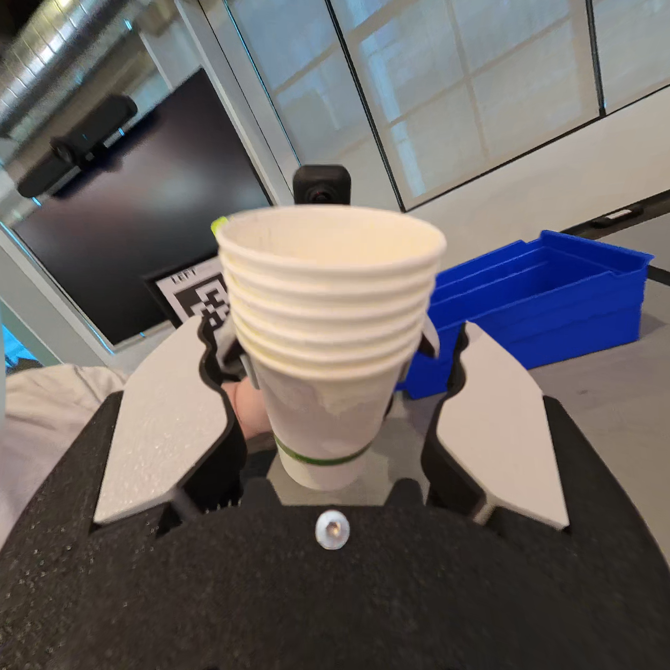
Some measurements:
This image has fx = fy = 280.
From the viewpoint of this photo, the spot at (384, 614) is 4 cm away.
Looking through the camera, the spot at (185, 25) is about 216 cm away.
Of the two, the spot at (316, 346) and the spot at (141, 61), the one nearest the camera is the spot at (316, 346).
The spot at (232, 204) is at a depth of 157 cm.
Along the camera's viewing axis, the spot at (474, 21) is 203 cm out.
